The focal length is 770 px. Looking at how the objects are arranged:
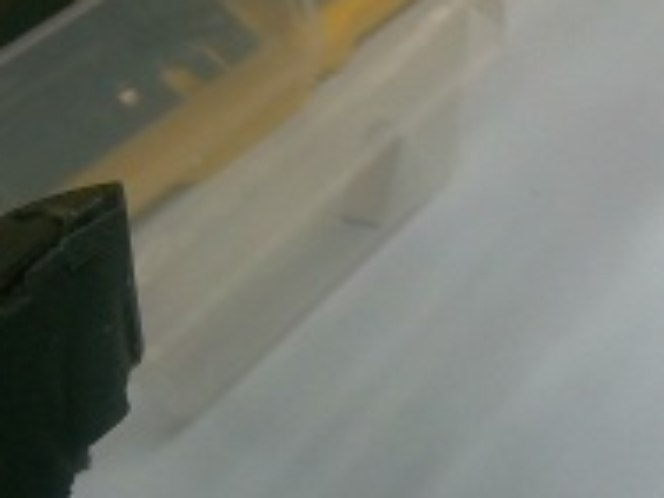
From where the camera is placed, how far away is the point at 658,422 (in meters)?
0.220

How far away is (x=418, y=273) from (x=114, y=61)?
0.113 meters

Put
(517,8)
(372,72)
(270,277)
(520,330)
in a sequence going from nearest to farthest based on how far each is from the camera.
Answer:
(372,72), (270,277), (520,330), (517,8)

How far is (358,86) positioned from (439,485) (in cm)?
12.0

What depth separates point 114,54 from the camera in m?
0.205

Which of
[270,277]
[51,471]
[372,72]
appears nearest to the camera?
[51,471]

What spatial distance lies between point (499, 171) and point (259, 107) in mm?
87

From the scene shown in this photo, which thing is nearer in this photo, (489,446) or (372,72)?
(372,72)

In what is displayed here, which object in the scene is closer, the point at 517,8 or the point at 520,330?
the point at 520,330

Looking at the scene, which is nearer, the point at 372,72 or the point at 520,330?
the point at 372,72

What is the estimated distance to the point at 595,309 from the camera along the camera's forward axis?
239 millimetres

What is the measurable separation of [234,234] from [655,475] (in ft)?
0.456

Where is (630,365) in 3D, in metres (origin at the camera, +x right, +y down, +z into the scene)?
(0.092, 0.036, 0.229)

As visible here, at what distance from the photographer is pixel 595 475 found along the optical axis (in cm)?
21.6

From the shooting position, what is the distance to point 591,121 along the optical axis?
0.896 ft

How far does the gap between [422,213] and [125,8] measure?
0.118 m

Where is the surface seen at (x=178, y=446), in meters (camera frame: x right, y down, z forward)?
(-0.044, 0.058, 0.240)

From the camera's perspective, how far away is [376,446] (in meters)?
0.230

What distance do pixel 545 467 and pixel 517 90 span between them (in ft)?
0.462

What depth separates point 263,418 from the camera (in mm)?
240

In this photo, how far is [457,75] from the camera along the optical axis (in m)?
0.187

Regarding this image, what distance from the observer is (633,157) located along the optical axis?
263 mm

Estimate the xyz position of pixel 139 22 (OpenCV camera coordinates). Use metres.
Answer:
(-0.049, -0.059, 0.204)
